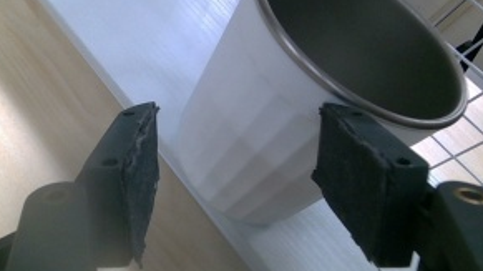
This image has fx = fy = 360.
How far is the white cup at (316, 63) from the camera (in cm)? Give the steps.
Actual span ~ 12.4 cm
Opposite edges: (178, 143), (410, 10)
Apparent span = sqrt((410 - 178)**2 + (143 - 10)**2) = 267 px
Distance = focal length * actual span / apparent span = 360 * 12.4 / 267 = 16.7 cm
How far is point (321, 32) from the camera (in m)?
0.184
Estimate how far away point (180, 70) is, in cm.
22.5
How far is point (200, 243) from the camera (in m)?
0.185
